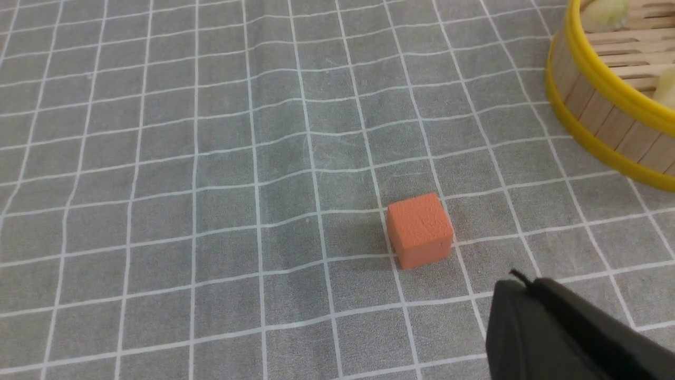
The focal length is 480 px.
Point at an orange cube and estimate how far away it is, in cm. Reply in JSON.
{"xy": [420, 231], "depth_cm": 31.3}
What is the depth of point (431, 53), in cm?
44.6
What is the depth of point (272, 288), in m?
0.333
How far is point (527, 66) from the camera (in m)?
0.431
